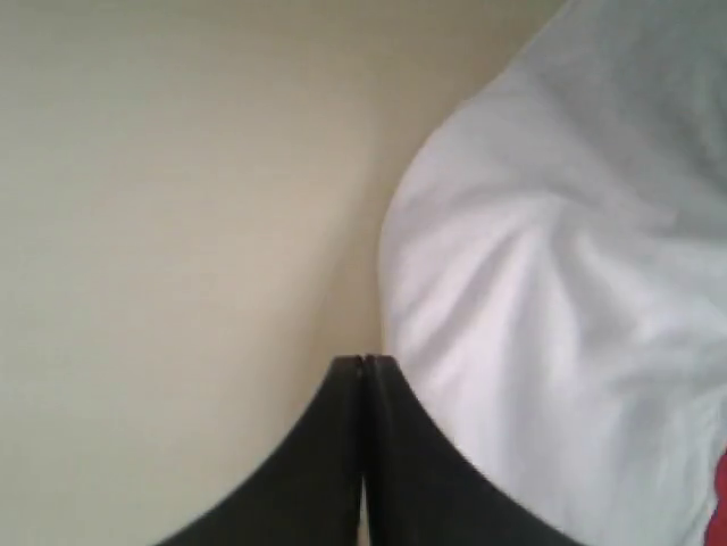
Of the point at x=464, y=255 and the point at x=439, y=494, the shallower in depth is the point at x=439, y=494.
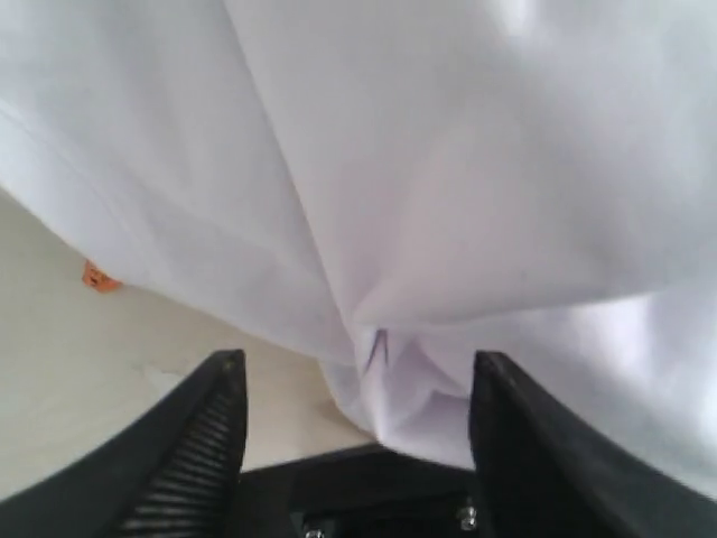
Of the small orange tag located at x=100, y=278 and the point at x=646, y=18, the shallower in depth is the point at x=646, y=18.
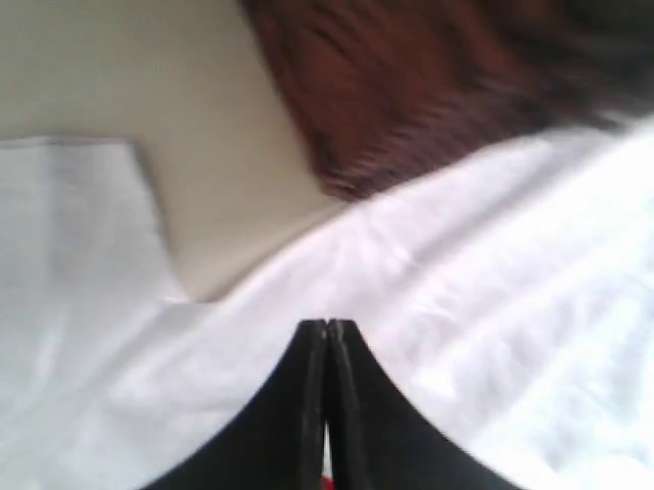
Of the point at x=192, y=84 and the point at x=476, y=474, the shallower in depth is the point at x=476, y=474.
